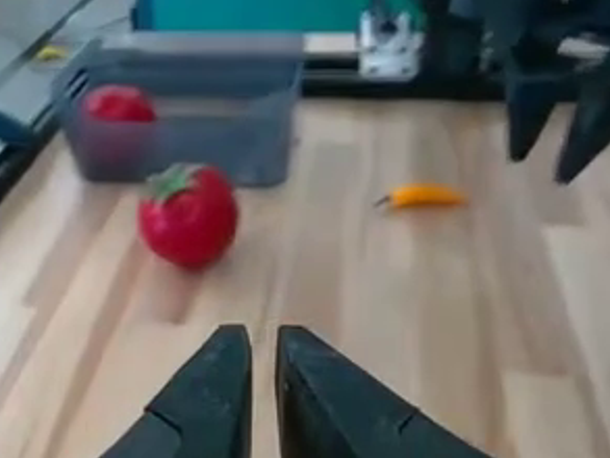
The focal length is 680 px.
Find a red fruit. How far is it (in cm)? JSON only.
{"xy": [190, 207], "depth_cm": 42.4}
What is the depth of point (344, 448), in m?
0.07
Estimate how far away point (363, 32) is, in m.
0.74
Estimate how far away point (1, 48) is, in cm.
356.9
